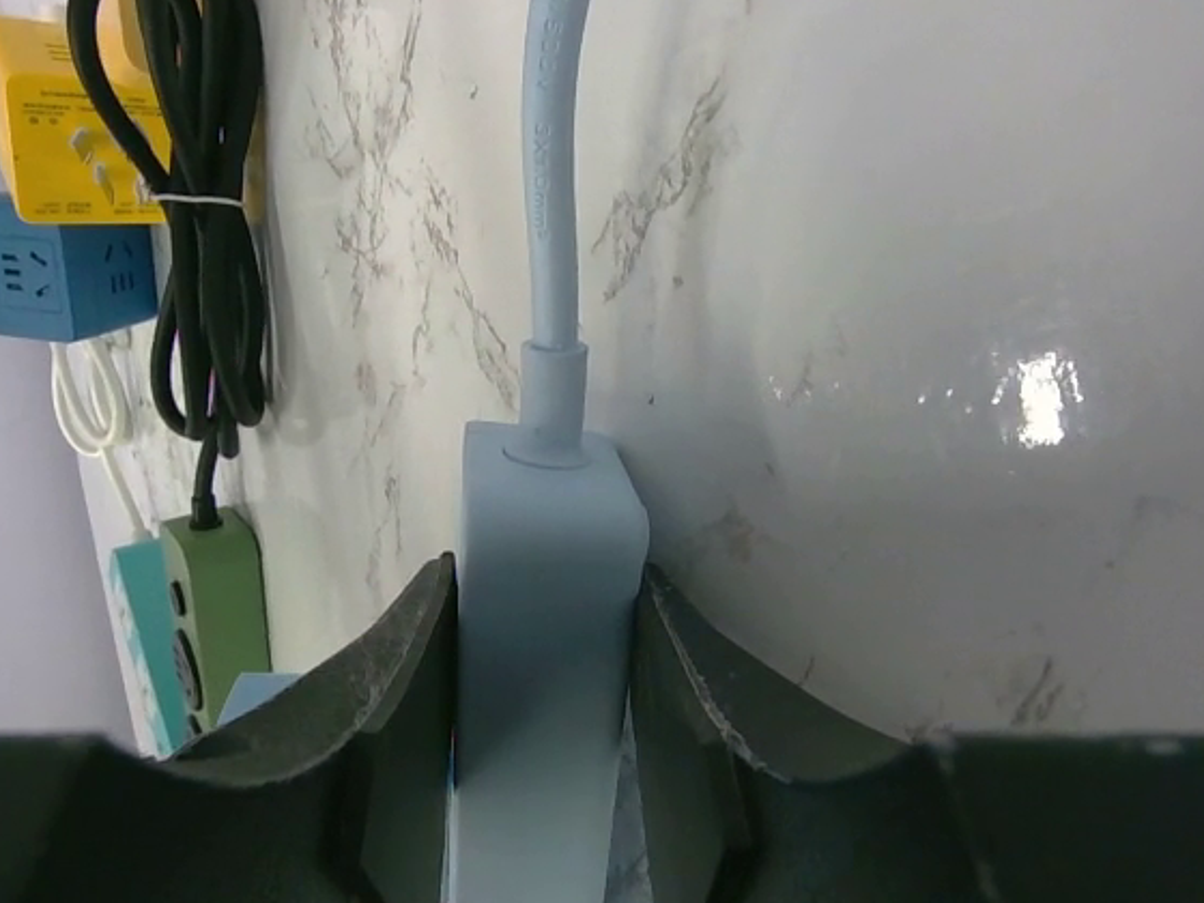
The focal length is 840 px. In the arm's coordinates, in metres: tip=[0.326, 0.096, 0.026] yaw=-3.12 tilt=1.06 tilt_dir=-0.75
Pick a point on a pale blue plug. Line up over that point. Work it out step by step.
Pale blue plug: pixel (551, 504)
Where the gripper would land: (619, 561)
Gap right in the image ≈ 0.020 m (as if seen from straight overhead; perspective puts the point's pixel left of the landing spot)
Gap up in the image ≈ 0.021 m
Image right, in the arm's axes = (cos(yaw), sin(yaw)) = (cos(-3.12), sin(-3.12)) = (-1.000, -0.022)
Image up, in the arm's axes = (-sin(yaw), cos(yaw)) = (0.022, -1.000)
Move = gap right × image right + gap up × image up = 0.020 × (-1.000, -0.022) + 0.021 × (0.022, -1.000) = (-0.020, -0.021) m
Target = tip + move = (0.326, 0.096) + (-0.020, -0.021) = (0.306, 0.075) m
Distance to move = √((-0.020)² + (-0.021)²) = 0.029 m
Already lined up (within 0.02 m)? 0.029 ≥ 0.02, so no
